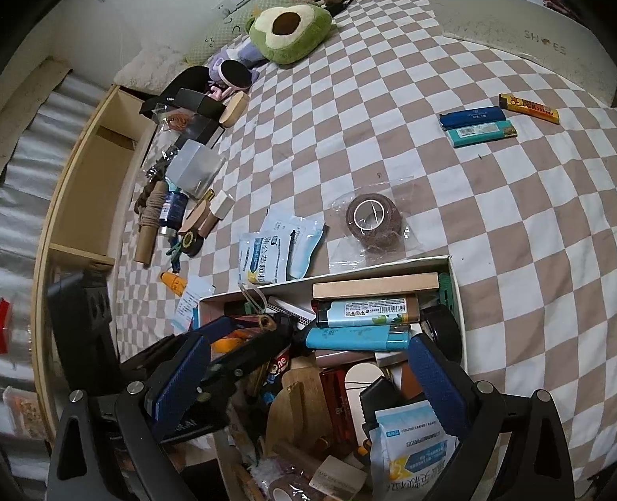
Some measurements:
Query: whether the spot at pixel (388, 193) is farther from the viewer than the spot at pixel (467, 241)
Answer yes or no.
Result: yes
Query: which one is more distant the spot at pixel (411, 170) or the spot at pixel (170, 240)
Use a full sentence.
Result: For the spot at pixel (411, 170) versus the spot at pixel (170, 240), the deeper object is the spot at pixel (170, 240).
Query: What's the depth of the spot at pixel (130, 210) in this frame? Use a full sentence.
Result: The distance between the lens and the spot at pixel (130, 210) is 65.0 cm.
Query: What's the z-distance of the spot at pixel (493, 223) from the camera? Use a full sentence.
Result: The spot at pixel (493, 223) has a depth from the camera of 16.7 cm.
